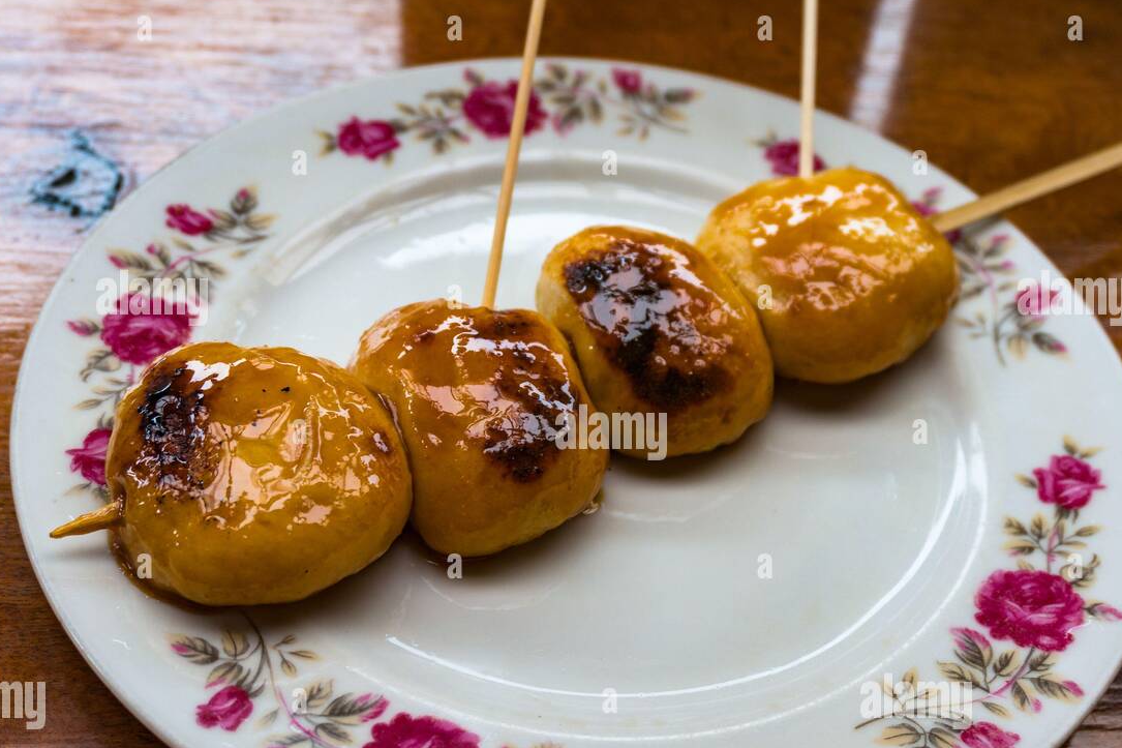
Width across the grilled dango ball located at (251, 475), please. No need to be exact.
~5 centimetres
